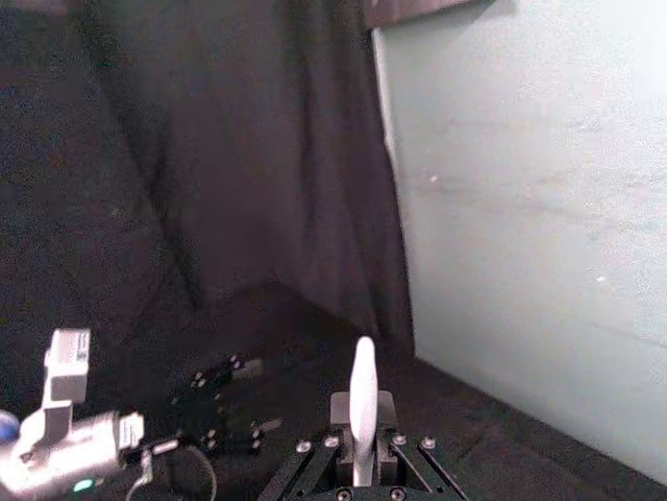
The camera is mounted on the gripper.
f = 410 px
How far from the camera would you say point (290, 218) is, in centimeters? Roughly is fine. From the lens, point (290, 218) is about 91 centimeters away.
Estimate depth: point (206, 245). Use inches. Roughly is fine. From the lens, point (206, 245) is about 34 inches away.
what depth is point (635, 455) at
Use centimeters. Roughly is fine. The distance from the camera to point (635, 455) is 74 centimeters.
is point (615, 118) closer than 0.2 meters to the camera no
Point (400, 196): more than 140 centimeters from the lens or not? no
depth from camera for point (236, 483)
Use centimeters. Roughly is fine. Point (236, 483) is at a depth of 47 centimeters.
